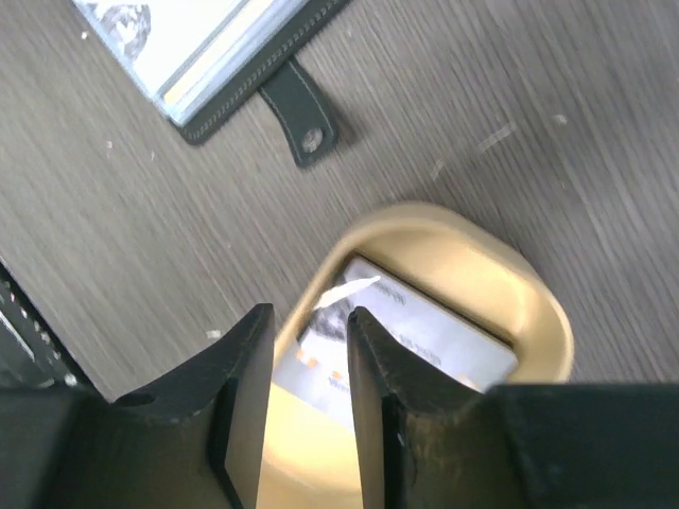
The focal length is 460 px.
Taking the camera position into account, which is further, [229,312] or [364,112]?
[229,312]

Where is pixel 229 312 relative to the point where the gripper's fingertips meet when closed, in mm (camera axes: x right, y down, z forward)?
(-48, 11, 93)

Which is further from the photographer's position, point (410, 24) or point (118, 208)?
point (118, 208)

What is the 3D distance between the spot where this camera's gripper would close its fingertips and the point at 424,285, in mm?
82

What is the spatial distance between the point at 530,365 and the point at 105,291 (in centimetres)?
22.3

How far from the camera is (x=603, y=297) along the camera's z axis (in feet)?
0.678

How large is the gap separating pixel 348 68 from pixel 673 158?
5.24 inches

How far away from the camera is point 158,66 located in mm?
192

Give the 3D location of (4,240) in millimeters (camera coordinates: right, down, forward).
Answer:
(-191, -8, 250)

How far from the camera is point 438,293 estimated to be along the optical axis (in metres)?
0.214

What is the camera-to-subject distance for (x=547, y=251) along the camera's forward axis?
204 mm

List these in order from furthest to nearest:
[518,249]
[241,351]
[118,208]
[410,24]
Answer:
[118,208] → [518,249] → [410,24] → [241,351]

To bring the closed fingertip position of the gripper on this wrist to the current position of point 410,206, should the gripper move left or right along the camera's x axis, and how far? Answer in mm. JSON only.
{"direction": "right", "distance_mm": 41}

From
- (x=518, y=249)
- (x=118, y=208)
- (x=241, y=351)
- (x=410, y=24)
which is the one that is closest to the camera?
(x=241, y=351)

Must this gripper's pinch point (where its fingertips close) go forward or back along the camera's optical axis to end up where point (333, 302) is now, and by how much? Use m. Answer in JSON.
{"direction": "forward", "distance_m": 0.073}

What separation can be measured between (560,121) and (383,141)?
0.070m

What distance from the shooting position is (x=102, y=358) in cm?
26.7

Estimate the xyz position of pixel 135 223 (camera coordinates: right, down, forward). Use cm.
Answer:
(-10.6, -1.6, 23.3)

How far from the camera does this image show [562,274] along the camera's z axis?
0.677ft

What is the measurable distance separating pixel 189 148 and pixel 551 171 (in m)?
0.161

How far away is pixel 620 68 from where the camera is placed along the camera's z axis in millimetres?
177

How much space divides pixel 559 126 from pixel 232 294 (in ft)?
0.552

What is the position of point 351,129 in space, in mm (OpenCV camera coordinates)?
(5, -54, 200)

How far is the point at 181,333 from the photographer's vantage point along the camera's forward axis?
0.251 metres

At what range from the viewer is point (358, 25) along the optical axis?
7.33 inches

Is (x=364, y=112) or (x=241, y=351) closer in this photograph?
(x=241, y=351)
